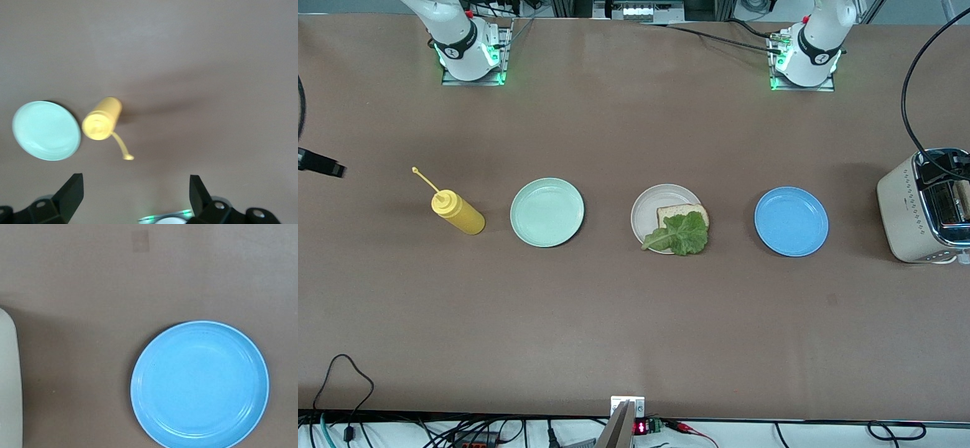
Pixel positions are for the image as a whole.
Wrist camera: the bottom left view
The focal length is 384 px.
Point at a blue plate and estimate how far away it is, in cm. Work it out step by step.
Position in the image: (200, 387)
Opposite edges: (130, 388), (268, 388)
Size in pixels = 268 − 130 = 138 px
True size ≈ 20.0 cm
Depth = focal length × true size ÷ size in pixels = 384 × 20.0 ÷ 138 = 55.7 cm
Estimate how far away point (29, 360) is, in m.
0.55
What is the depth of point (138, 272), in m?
0.54
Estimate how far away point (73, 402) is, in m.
0.56
